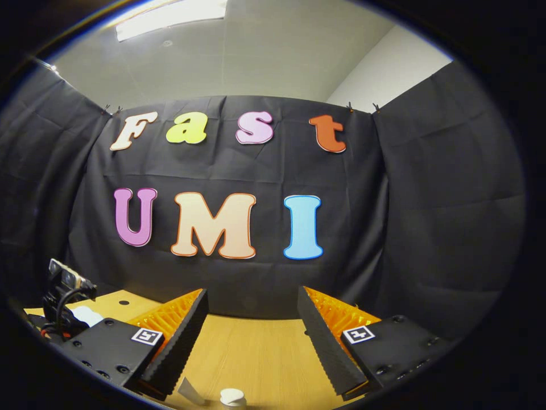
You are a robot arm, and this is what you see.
extra camera distance the spot at pixel (355, 266) compared to the spot at pixel (218, 323) ... 19.3 cm
depth at the spot at pixel (207, 214) ... 78.7 cm
lens-to-spot at pixel (205, 330) distance ... 56.1 cm
line length the spot at pixel (355, 266) to the spot at pixel (205, 330) ... 80.5 cm
the spot at pixel (259, 218) distance from lens ... 82.4 cm
the spot at pixel (250, 90) depth ... 220.7 cm
3D distance between the spot at pixel (218, 323) and the spot at pixel (250, 90) ... 300.3 cm
the spot at pixel (259, 218)–the spot at pixel (207, 214) distance ... 23.8 cm
